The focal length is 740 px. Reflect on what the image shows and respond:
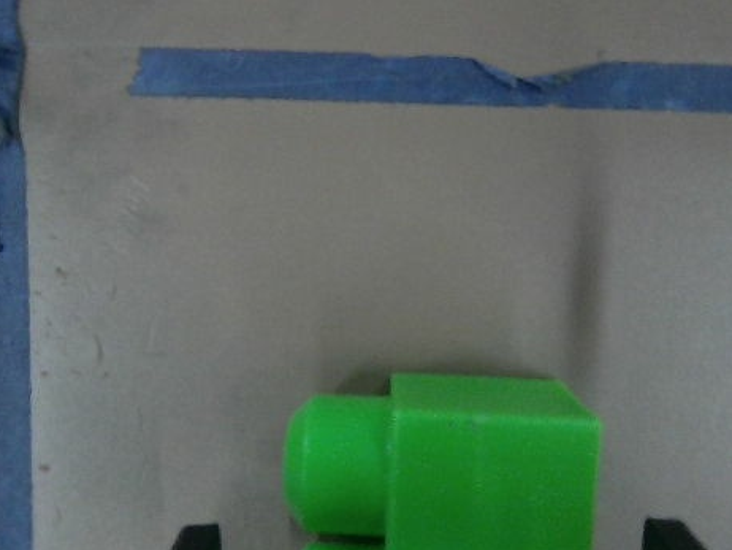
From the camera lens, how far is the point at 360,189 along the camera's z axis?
158 mm

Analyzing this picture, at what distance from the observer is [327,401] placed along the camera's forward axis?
0.145 meters

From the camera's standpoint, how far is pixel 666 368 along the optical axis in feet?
0.530

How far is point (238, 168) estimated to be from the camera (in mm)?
158

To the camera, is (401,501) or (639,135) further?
(639,135)

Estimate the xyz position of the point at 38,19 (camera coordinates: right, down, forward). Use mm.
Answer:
(-69, -54, 156)

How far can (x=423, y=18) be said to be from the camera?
0.508ft

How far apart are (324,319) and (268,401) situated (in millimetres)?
22

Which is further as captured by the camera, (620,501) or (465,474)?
(620,501)

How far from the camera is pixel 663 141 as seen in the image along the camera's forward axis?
0.514 ft

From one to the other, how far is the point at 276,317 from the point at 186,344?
2.1 cm

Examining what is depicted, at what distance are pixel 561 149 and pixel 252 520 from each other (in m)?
0.107

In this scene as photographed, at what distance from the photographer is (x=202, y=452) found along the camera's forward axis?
165 mm

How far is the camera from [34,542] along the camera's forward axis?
0.167m

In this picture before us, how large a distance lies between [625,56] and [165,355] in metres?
0.118

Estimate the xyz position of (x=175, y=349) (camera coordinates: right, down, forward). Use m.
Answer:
(-0.042, 0.016, 0.162)

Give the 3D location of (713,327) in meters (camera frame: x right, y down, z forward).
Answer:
(0.076, 0.011, 0.161)

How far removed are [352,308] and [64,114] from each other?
0.074 meters

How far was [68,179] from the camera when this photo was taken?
0.521ft

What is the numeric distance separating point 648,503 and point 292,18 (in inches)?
5.19

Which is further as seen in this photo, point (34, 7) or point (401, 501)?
point (34, 7)
